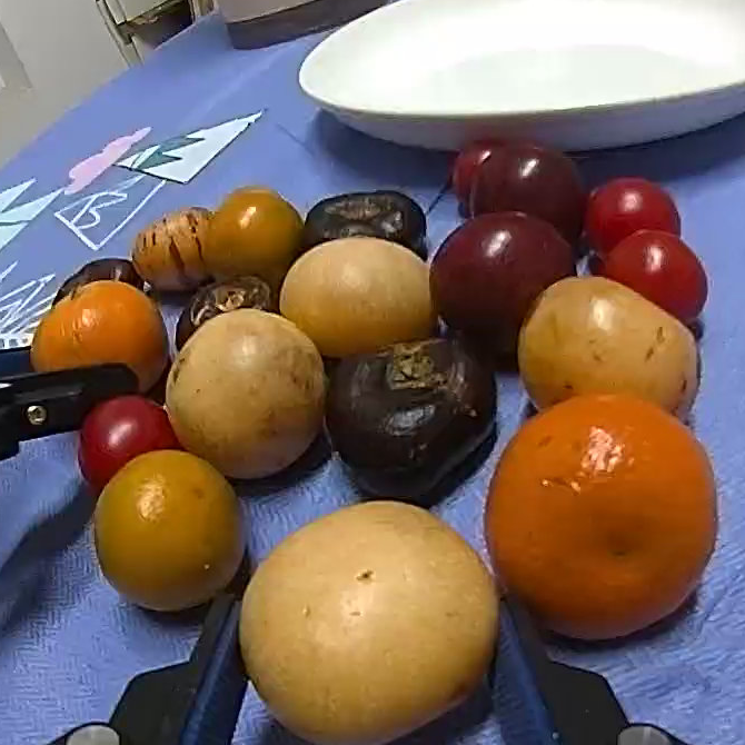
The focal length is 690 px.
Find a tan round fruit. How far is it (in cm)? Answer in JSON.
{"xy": [373, 608], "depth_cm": 10.2}
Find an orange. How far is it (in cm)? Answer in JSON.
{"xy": [601, 498], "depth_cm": 10.5}
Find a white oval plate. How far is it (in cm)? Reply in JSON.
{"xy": [583, 57], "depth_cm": 31.7}
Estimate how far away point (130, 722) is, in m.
0.082
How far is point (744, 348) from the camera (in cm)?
16.7
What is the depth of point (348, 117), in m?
0.266
